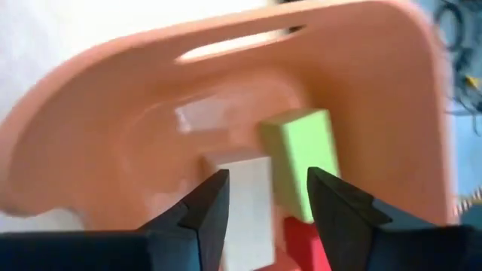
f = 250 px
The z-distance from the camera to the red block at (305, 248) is 0.15 metres.
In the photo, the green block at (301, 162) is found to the right of the gripper.
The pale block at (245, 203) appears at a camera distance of 0.12 metres.
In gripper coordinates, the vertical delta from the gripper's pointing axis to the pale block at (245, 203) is 0.02 metres down.
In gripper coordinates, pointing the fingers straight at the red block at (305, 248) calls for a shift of 0.03 metres right and 0.06 metres down.
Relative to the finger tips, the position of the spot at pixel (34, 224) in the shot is lower.
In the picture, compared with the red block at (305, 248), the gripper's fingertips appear higher.
